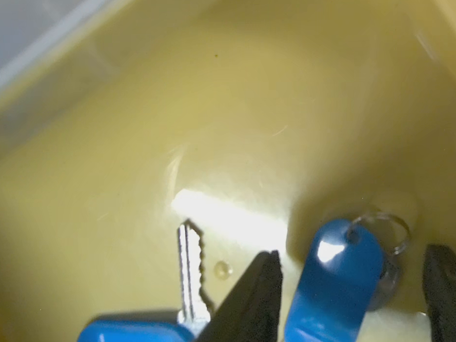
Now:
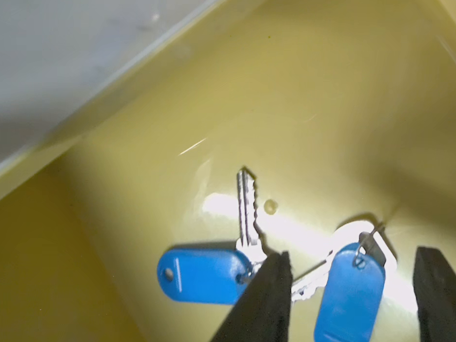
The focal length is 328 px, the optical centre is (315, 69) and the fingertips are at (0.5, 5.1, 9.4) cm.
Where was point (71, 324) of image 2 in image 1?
out of view
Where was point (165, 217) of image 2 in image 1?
[86, 280]
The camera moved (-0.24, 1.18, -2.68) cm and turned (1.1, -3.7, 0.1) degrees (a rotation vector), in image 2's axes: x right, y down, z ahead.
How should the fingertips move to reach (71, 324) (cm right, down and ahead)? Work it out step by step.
Match in image 1: out of view, so can't triangulate
Estimated depth ≈ 13.3 cm
Right of the camera ≈ -10.0 cm
Down from the camera ≈ 9.7 cm
From the fingertips = (right, down, depth) − fingertips = (-10.0, 9.7, 13.3) − (0.5, 5.1, 9.4) = (-10.5, 4.6, 3.9) cm
Between the fingers? no
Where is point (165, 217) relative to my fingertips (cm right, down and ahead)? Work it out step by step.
Match in image 1: (86, 280)
Lens distortion: small
Without the rotation = (86, 280) rotated by (-1.1, 3.7, -0.1) degrees = (114, 280)
Disparity in y = 280 − 217 = 63 px
Pixels from centre = 280 − 69 = 211 px
Depth = (focal length × move down − pixels from centre × move ahead) ÷ disparity = (328 × 1.18 − 211 × (-2.68)) ÷ 63 = (387.04 − (-565.48)) ÷ 63 = 952.52 ÷ 63 = 15.1 cm
Right of the camera ≈ -7.0 cm
Down from the camera ≈ 6.4 cm
From the fingertips = (right, down, depth) − fingertips = (-7.0, 6.4, 15.1) − (0.5, 5.1, 9.4) = (-7.5, 1.3, 5.7) cm
Between the fingers? no
